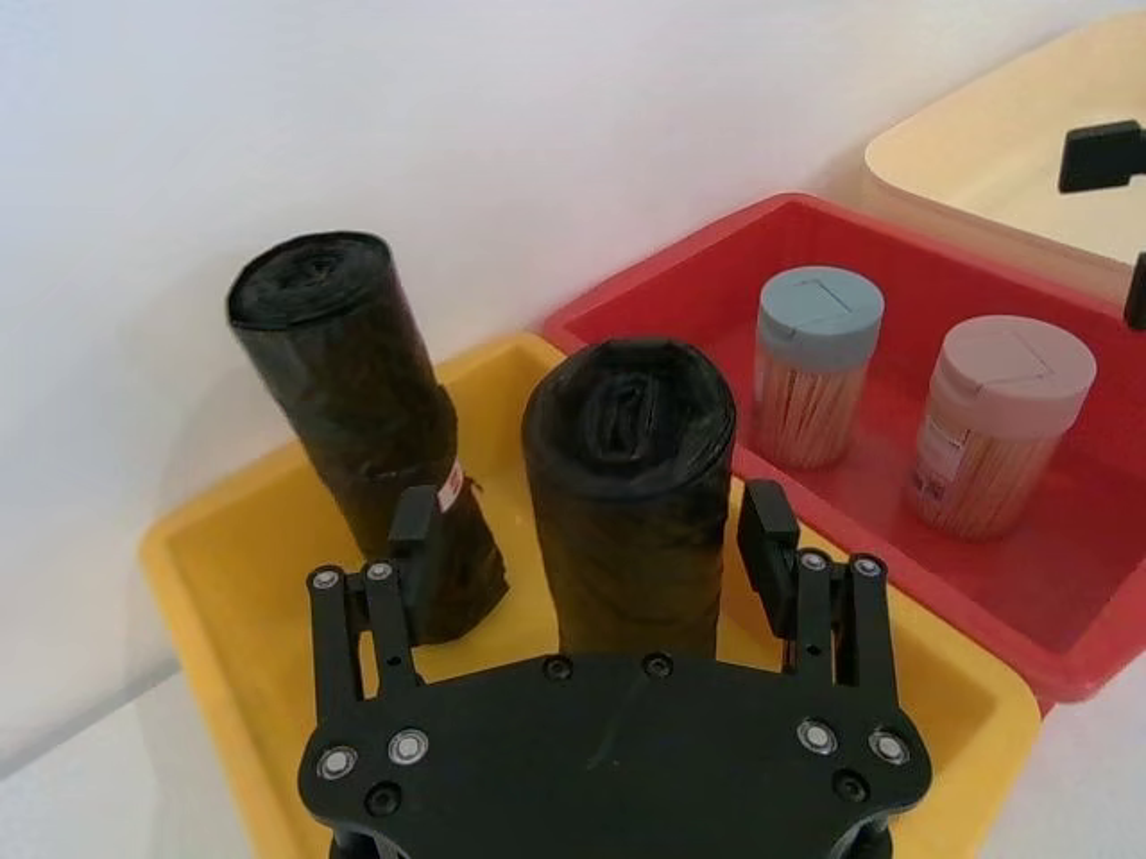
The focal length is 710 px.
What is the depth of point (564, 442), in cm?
13.1
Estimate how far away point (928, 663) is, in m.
0.188
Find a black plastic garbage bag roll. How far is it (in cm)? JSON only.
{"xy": [627, 485], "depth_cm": 12.3}
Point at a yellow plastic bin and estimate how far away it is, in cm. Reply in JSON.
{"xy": [197, 537], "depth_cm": 25.3}
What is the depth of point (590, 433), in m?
0.132
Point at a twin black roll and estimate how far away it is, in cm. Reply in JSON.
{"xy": [350, 396], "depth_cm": 18.6}
